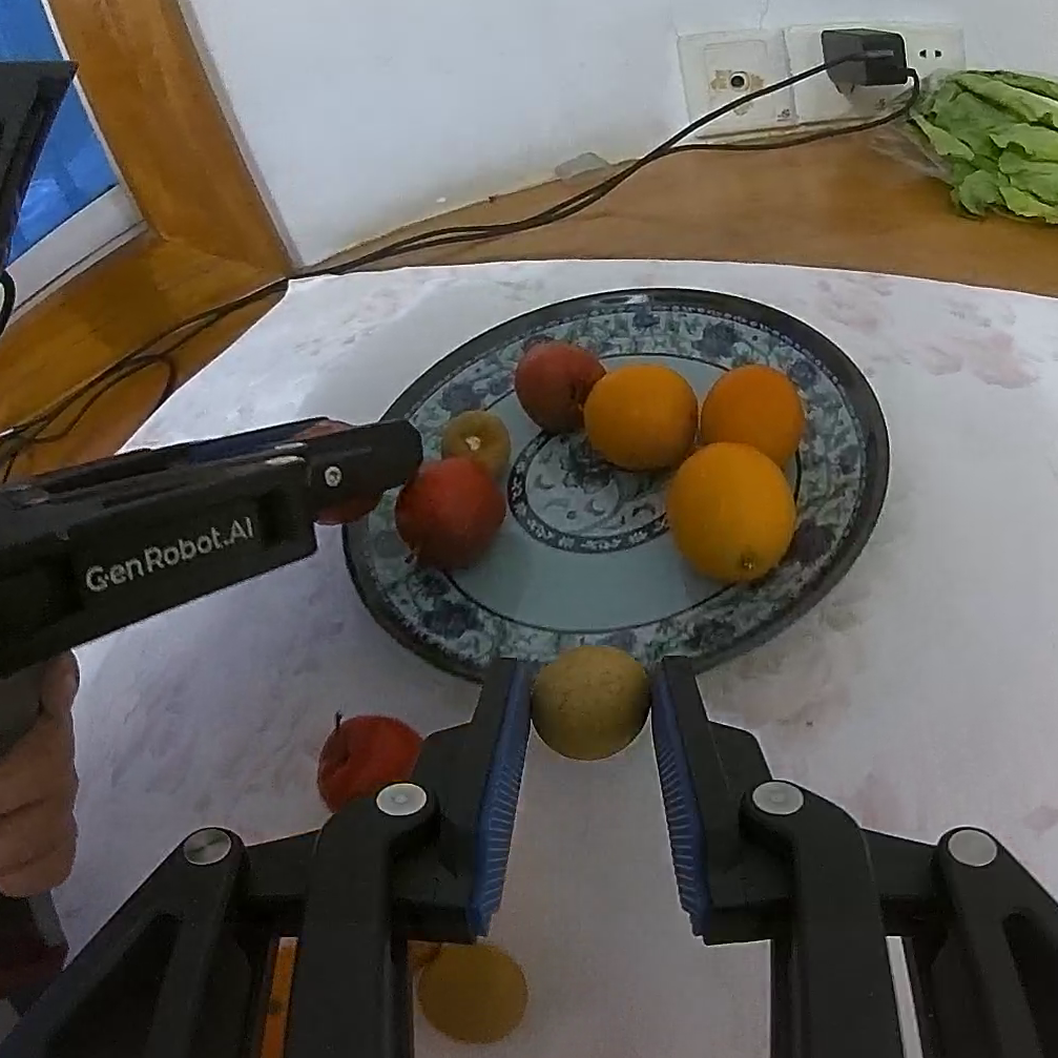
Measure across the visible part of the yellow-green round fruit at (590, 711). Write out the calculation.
Actual span: about 2.3 cm
Opposite edges: (590, 645), (590, 761)
Span in pixels = 761 - 645 = 116 px
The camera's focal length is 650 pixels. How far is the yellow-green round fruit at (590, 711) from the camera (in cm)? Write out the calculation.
Distance = focal length * actual span / span in pixels = 650 * 2.3 / 116 = 12.9 cm
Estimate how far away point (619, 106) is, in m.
0.424
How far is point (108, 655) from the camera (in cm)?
20.9
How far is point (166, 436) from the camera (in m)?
0.311
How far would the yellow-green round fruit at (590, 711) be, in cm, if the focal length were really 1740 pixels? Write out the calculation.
Distance = focal length * actual span / span in pixels = 1740 * 2.3 / 116 = 34.5 cm
